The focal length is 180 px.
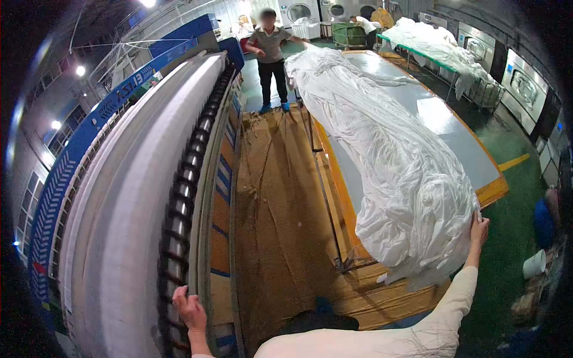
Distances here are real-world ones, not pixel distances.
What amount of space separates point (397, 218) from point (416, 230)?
0.084 m

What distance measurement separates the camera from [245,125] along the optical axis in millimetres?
2850

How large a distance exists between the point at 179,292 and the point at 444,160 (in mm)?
1003

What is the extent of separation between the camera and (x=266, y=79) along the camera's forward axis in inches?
102.01

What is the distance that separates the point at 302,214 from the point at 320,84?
1148mm

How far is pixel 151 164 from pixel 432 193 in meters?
1.113

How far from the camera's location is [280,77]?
261.5cm

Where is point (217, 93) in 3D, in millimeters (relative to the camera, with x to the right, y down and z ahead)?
(-754, -937, 1551)

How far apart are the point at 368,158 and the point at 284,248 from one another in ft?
3.693

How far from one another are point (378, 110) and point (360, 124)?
11.8 centimetres

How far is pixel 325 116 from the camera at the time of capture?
3.521 ft

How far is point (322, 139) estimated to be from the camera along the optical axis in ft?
3.298

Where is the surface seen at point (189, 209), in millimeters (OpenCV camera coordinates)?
(-514, 108, 807)

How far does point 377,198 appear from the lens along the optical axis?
62.2 cm

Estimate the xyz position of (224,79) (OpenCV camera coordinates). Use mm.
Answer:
(-798, -1265, 1763)

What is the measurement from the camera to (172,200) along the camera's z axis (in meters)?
0.766

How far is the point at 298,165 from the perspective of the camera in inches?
84.19

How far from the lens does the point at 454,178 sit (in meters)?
0.472
